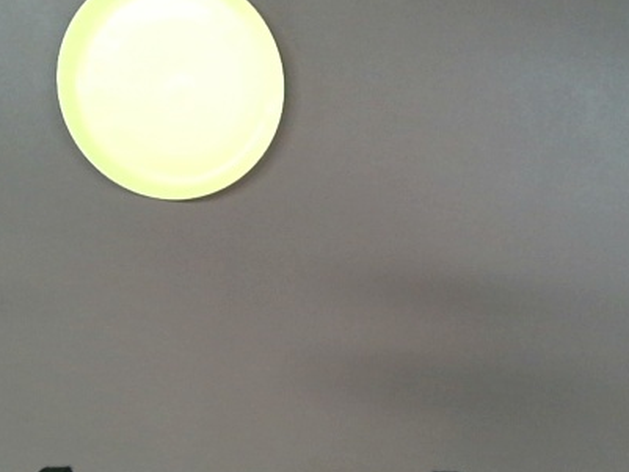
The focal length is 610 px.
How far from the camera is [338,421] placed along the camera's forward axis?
582 mm

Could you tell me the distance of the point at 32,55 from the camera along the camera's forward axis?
50.5cm

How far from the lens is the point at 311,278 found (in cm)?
55.6

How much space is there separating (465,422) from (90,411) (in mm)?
363

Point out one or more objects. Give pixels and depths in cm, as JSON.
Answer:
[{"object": "yellow plate", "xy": [170, 83], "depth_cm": 51.3}]

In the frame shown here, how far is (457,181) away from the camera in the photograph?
55.1cm

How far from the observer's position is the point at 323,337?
22.31 inches

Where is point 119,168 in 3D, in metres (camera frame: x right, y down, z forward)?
(-0.167, -0.057, 0.520)

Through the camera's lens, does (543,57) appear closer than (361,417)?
Yes

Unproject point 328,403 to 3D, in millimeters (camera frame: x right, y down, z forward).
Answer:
(13, 162, 578)

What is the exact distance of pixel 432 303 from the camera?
22.40 inches

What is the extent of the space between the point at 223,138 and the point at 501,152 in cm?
24.6

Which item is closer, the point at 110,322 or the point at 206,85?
the point at 206,85

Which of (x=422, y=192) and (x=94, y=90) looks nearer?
(x=94, y=90)

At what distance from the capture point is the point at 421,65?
1.743 feet

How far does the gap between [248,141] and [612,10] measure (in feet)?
1.093

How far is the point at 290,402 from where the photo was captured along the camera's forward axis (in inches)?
22.64

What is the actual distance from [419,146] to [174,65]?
0.726 ft
